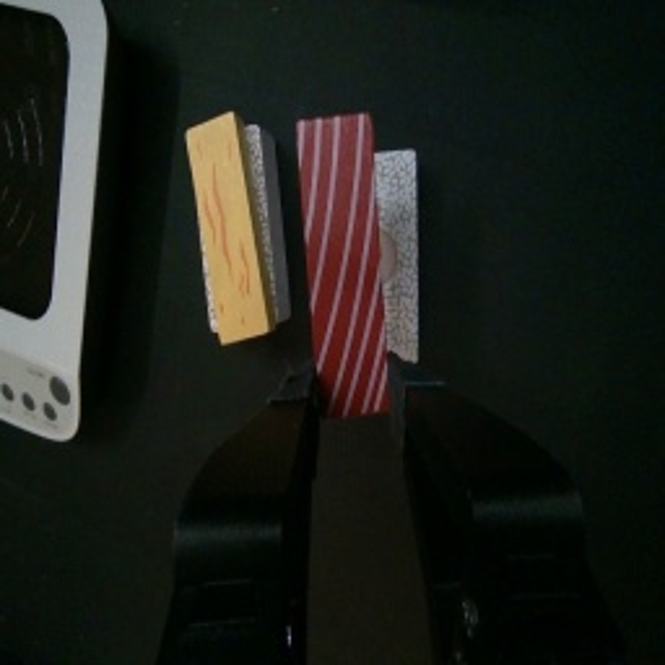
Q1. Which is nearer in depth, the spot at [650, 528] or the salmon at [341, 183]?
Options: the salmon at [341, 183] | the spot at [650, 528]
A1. the salmon at [341, 183]

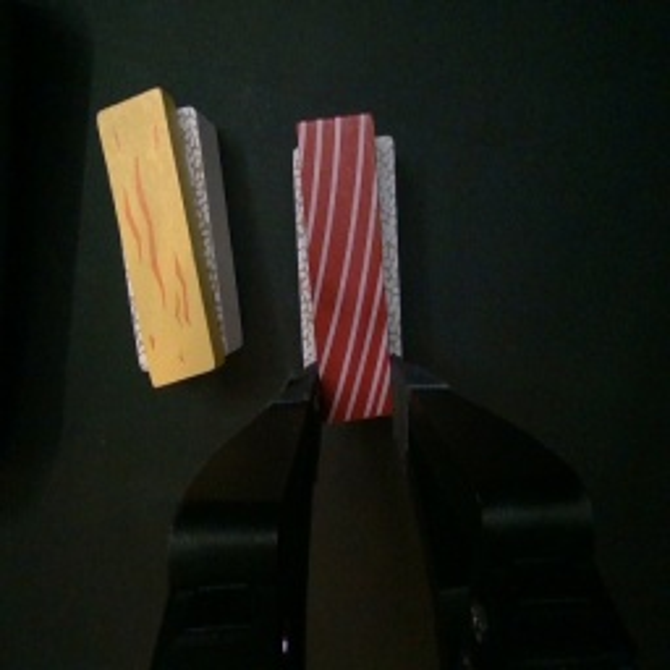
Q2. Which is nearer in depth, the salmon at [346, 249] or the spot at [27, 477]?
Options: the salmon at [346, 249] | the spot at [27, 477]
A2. the salmon at [346, 249]

